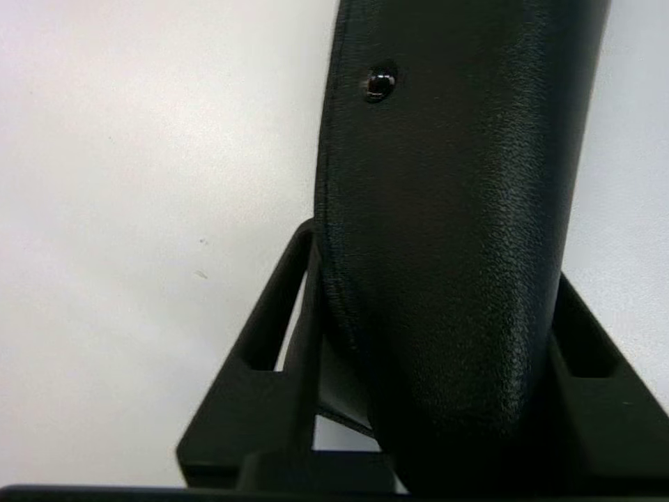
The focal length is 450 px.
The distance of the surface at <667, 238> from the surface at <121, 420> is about 19.2 cm.
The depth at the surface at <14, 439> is 17.4 cm.
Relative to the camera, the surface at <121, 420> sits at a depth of 16.4 cm.
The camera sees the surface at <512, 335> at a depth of 7.4 cm.
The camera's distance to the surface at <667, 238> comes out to 13.1 cm.
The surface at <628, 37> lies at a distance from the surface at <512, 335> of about 13.8 cm.
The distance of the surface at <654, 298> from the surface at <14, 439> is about 22.5 cm.
